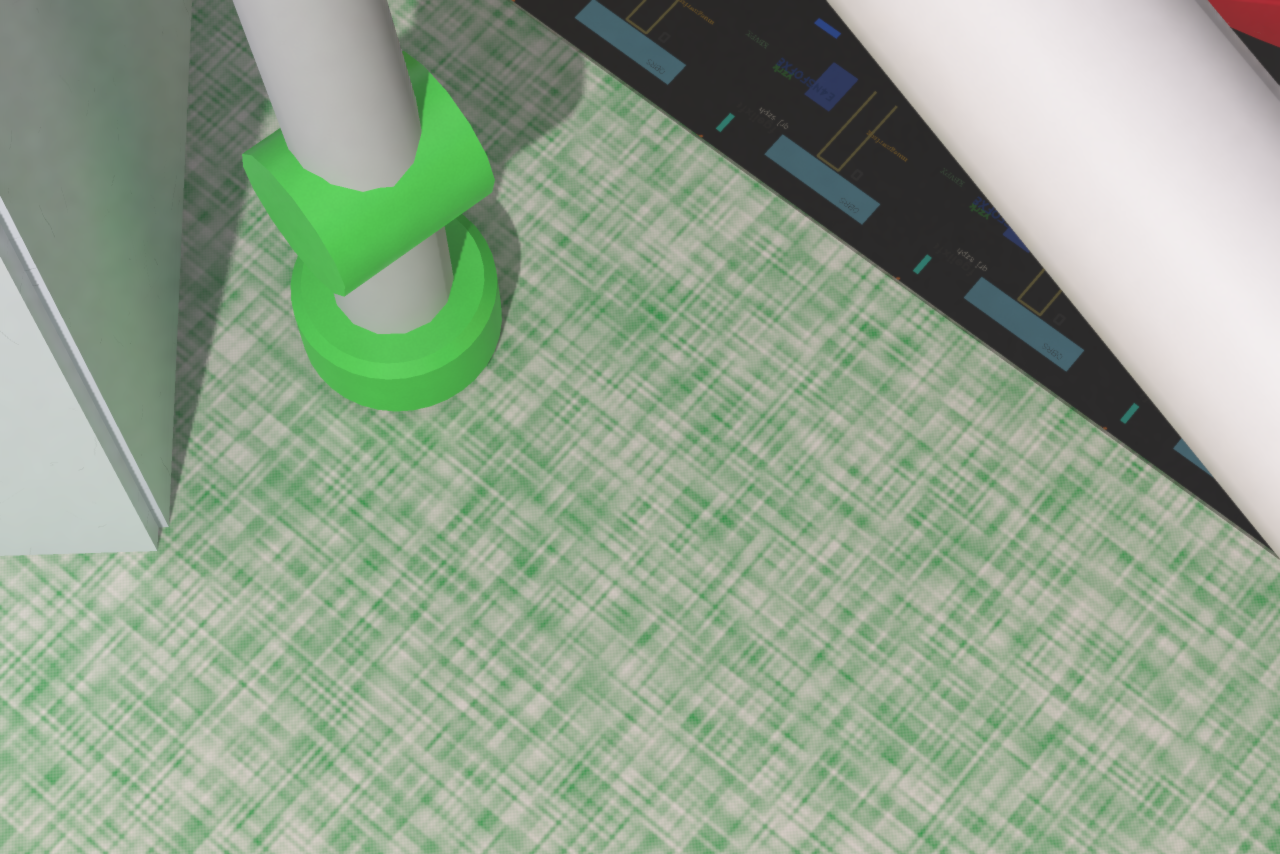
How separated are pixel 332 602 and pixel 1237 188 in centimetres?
55.2

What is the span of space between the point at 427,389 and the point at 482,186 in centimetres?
9.9

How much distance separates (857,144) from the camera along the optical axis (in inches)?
63.33

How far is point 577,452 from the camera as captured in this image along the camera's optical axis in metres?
0.875

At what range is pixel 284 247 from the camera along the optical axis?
90.6 centimetres

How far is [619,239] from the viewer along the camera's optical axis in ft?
2.973

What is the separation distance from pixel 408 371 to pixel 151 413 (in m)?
0.085

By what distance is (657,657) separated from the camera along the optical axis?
0.847 metres

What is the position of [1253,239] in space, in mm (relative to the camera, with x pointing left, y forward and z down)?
(-81, 340, -25)

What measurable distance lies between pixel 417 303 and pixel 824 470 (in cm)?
14.9

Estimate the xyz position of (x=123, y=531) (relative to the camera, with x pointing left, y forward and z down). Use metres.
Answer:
(0.169, 0.845, 0.034)

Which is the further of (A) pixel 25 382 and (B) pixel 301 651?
(B) pixel 301 651

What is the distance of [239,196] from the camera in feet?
3.000

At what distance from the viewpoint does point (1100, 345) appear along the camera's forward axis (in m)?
1.554

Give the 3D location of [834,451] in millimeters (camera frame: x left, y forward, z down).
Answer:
(-66, 874, 8)

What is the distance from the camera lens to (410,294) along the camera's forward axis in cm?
83.2

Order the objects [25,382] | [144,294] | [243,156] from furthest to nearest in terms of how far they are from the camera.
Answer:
[144,294], [243,156], [25,382]

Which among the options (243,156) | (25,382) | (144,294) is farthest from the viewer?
(144,294)

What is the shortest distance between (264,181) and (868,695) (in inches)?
10.05

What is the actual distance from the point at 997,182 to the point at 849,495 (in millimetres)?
514

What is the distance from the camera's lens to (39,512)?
0.827 metres

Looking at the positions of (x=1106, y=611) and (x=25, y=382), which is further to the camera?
(x=1106, y=611)

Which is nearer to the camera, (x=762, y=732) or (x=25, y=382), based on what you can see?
(x=25, y=382)
